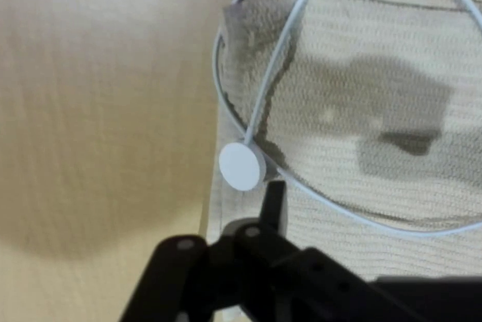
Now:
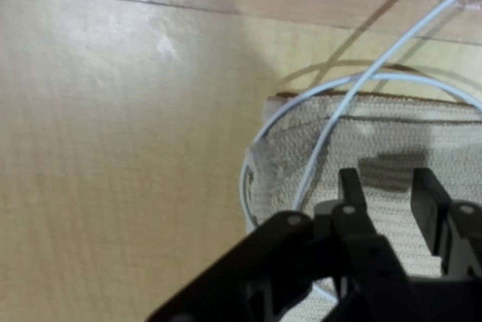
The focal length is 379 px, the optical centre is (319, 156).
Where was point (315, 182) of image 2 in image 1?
[287, 61]
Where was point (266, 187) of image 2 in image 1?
[238, 57]
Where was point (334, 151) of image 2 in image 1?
[308, 26]
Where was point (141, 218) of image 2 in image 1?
[115, 92]
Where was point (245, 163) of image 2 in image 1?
[220, 34]
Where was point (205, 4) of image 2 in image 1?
out of view
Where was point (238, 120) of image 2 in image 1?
out of view
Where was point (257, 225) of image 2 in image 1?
[228, 101]
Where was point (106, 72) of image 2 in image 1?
out of view
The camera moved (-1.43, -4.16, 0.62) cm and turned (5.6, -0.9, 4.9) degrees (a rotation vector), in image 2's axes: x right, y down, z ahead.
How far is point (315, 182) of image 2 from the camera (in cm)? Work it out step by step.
Match in image 1: (287, 61)
Lens distortion: small
With the camera's turn undone = (287, 61) rotated by (-5.6, 0.9, -4.9) degrees = (287, 102)
Parallax in y = 102 - 182 = -80 px
Pixels from centre = 102 - 156 = -54 px
Depth = (focal length * move down - pixels from centre * move ahead) / parallax = (379 * (-4.16) - (-54) * 0.62) / (-80) = (-1576.64 - (-33.48)) / (-80) = -1543.16 / (-80) = 19.3 cm
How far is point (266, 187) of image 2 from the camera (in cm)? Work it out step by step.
Match in image 1: (238, 57)
Lens distortion: small
With the camera's turn undone = (238, 57) rotated by (-5.6, 0.9, -4.9) degrees = (239, 103)
Parallax in y = 103 - 187 = -84 px
Pixels from centre = 103 - 156 = -53 px
Depth = (focal length * move down - pixels from centre * move ahead) / parallax = (379 * (-4.16) - (-53) * 0.62) / (-84) = (-1576.64 - (-32.86)) / (-84) = -1543.78 / (-84) = 18.4 cm
